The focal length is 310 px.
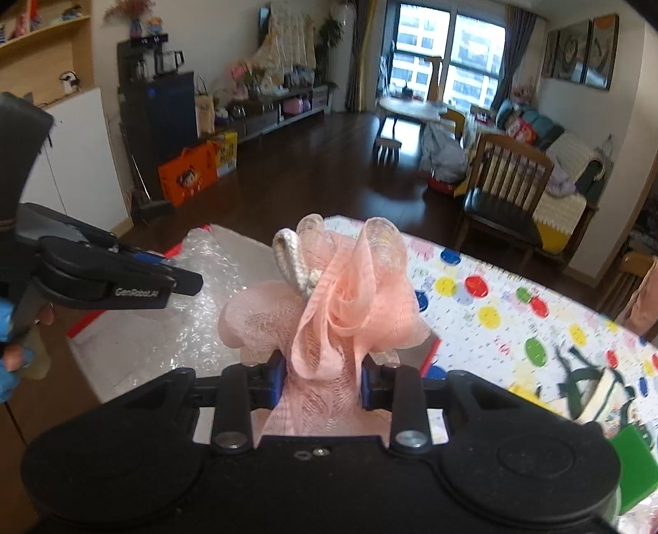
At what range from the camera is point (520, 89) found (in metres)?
2.887

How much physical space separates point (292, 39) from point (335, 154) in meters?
1.608

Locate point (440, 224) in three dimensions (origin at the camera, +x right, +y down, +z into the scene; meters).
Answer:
(0.785, -0.378, 1.924)

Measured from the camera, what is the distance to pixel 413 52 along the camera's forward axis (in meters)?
3.498

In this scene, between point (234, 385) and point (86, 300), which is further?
point (86, 300)

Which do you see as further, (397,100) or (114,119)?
(397,100)

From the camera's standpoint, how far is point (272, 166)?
240.6 centimetres

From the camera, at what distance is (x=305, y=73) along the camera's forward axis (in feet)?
10.320

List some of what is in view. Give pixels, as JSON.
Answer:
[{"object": "bubble wrap", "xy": [206, 288]}, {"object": "green block", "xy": [629, 464]}, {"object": "peach mesh bath pouf", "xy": [337, 296]}]

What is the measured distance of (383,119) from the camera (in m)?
2.695

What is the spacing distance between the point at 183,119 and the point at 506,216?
2042 mm

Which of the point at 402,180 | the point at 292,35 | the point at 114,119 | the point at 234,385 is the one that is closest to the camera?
the point at 234,385

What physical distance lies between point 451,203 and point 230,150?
176.2 centimetres

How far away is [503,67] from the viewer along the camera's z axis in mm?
2935

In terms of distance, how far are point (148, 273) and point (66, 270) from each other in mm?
47

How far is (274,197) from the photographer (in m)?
2.018

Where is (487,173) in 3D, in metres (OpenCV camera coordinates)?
(0.893, -0.582, 1.423)

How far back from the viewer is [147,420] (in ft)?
0.201
